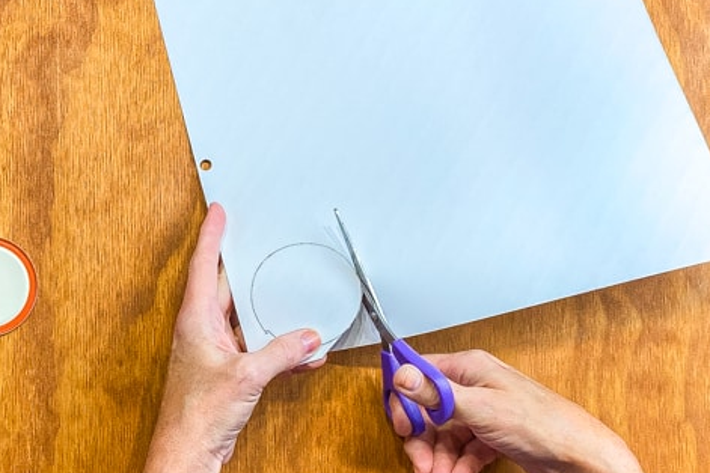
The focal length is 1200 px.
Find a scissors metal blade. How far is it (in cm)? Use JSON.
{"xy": [367, 286], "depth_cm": 82.8}
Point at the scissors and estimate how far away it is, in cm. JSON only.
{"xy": [398, 354], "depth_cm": 81.2}
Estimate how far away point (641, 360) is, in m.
0.86
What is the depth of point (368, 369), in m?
0.86
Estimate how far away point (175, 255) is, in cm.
84.9
